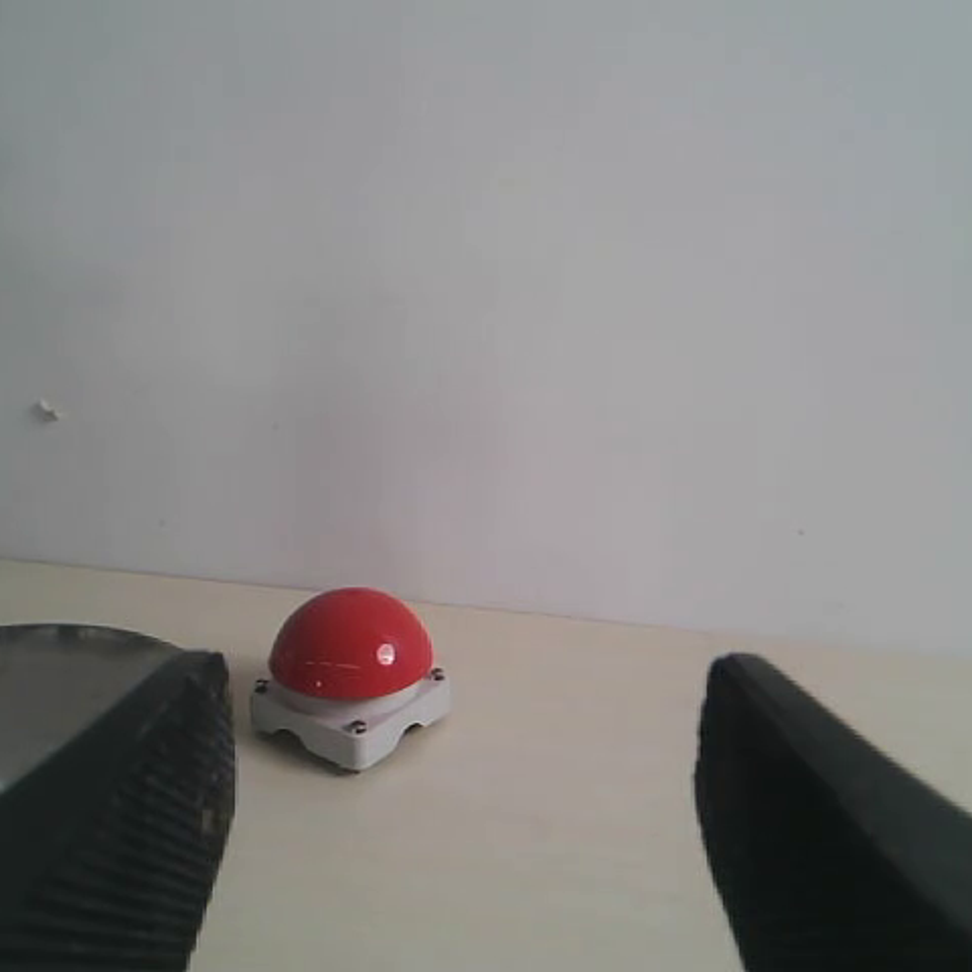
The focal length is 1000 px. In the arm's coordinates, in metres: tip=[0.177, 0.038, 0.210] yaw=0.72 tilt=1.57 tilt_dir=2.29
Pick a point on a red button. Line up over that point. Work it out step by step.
Red button: pixel (355, 642)
Where the gripper would land: below the image
Offset right in the image ≈ -0.051 m
Offset up in the image ≈ 0.359 m
Image right, in the arm's axes = (cos(yaw), sin(yaw)) = (cos(0.72), sin(0.72)) = (0.752, 0.659)
Image up, in the arm's axes = (-sin(yaw), cos(yaw)) = (-0.659, 0.752)
Move = offset right × image right + offset up × image up = -0.051 × (0.752, 0.659) + 0.359 × (-0.659, 0.752) = (-0.275, 0.236) m
New position = tip + move = (0.177, 0.038) + (-0.275, 0.236) = (-0.098, 0.274) m
Length of the move = √((-0.275)² + 0.236²) = 0.362 m
Lined up already (within 0.02 m)? 0.362 ≥ 0.02, so no
